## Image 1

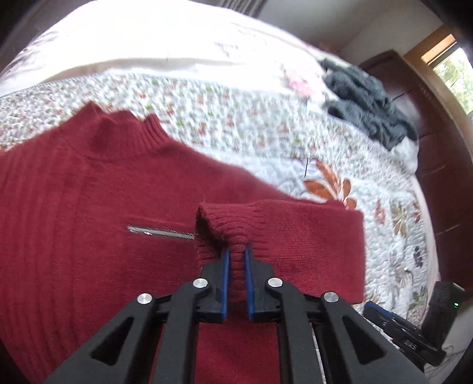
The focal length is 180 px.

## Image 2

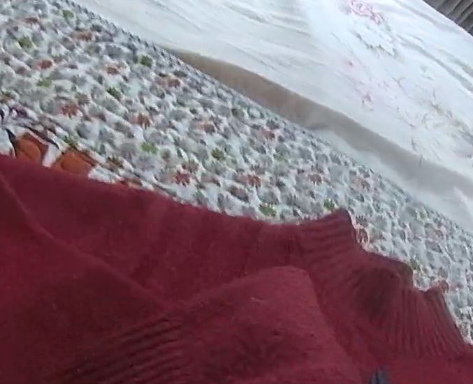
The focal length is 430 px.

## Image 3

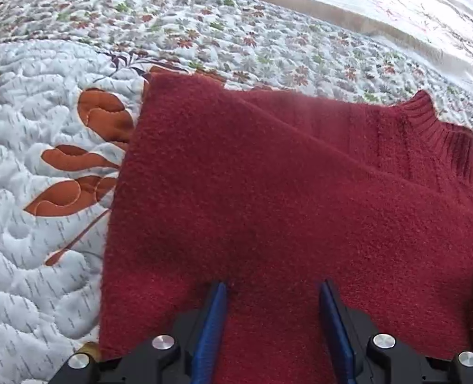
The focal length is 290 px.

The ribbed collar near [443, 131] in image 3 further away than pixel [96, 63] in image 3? Yes
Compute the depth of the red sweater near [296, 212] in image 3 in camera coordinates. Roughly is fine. ~14 cm
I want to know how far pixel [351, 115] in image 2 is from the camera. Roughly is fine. ~46 cm
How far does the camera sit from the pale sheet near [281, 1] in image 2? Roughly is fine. ~60 cm
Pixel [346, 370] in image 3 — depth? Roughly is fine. ~6 cm
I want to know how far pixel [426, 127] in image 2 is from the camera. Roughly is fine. ~55 cm
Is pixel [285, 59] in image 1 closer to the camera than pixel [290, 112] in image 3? No
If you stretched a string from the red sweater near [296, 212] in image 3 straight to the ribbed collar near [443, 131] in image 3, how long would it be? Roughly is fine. ~19 cm
